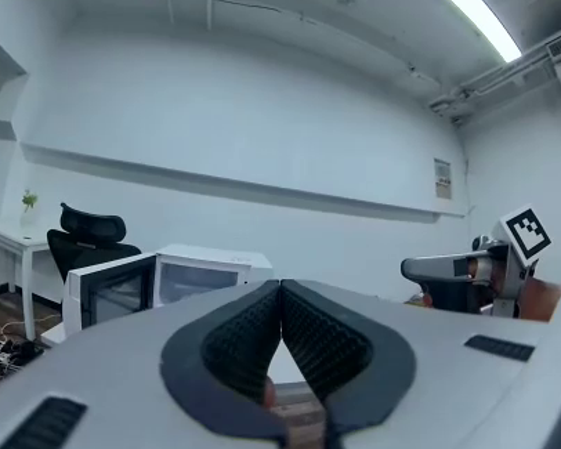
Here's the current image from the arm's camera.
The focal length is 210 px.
Prompt: Locate the microwave and estimate the distance from the camera (meters). Format: JSON
Response: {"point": [202, 276], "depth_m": 0.98}

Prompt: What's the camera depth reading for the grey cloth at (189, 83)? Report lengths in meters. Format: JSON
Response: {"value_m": null}

